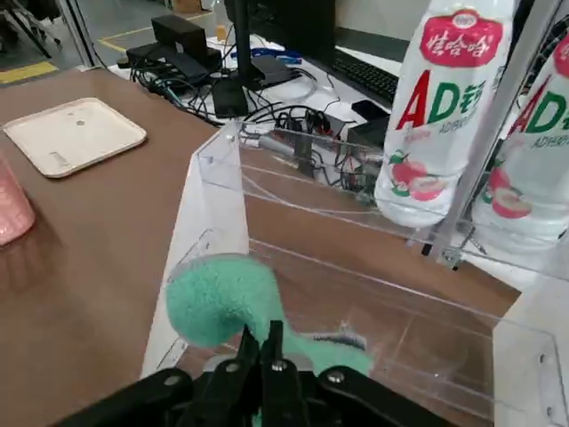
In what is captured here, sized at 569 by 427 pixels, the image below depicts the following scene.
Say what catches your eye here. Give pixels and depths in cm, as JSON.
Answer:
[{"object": "cloth", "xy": [222, 297], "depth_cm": 14.9}]

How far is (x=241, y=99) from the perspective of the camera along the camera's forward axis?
0.86m

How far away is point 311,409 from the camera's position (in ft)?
0.32

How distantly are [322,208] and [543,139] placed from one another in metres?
0.17

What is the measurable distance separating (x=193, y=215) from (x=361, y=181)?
16.9 cm

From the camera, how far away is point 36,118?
0.82 meters

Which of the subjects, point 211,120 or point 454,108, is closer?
point 454,108

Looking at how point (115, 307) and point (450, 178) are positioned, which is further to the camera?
point (115, 307)

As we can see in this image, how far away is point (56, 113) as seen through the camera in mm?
839

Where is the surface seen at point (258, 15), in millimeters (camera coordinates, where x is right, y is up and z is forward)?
(-77, 559, 958)

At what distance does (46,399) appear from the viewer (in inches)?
14.42

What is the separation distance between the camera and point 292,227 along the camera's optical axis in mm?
562

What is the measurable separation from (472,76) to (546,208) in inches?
4.23

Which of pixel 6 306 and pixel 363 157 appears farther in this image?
pixel 6 306

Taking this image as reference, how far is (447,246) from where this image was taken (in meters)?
0.28

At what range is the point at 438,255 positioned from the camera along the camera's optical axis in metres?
0.49

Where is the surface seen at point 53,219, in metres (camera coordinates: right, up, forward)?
(-0.388, -0.007, 0.571)

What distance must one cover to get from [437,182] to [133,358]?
37.5 cm
